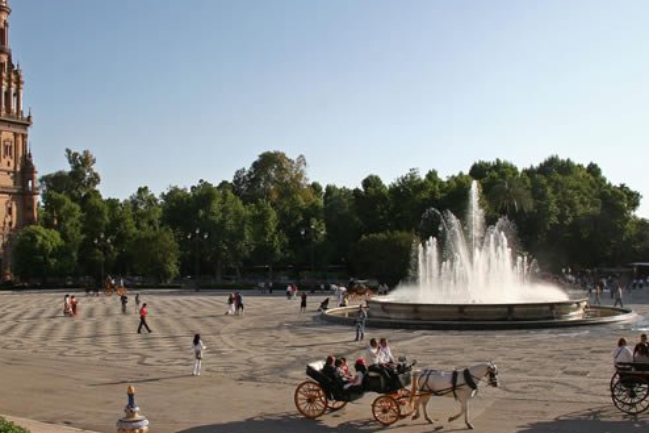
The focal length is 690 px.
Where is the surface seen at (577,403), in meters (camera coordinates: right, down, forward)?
(5.64, 4.19, 15.76)

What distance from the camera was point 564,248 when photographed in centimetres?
8027

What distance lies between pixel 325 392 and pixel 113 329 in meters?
22.3

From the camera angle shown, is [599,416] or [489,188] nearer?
[599,416]

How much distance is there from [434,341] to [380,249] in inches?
1626

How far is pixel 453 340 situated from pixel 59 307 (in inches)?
1365

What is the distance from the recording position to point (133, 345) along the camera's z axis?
27244 millimetres

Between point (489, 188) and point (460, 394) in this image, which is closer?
point (460, 394)

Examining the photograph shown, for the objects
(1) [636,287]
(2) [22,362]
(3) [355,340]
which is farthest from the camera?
(1) [636,287]

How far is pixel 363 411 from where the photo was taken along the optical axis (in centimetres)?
1507

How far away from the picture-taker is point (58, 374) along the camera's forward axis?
20559 mm

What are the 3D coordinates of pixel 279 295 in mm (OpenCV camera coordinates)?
(-4234, 7349, 63932)

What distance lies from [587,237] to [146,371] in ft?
226

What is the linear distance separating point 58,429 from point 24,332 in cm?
2169

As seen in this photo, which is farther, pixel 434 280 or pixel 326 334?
pixel 434 280

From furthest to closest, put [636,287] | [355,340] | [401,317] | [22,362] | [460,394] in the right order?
[636,287], [401,317], [355,340], [22,362], [460,394]

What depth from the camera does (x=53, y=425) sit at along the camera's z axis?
14.0m

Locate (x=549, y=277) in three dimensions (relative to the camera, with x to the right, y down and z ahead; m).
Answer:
(24.53, 6.71, 77.60)

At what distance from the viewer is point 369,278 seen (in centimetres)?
7531

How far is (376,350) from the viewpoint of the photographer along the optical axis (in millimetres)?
16144

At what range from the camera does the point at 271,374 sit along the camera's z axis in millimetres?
20291

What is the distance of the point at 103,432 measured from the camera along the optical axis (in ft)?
44.5

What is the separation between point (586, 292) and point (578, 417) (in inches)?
1819
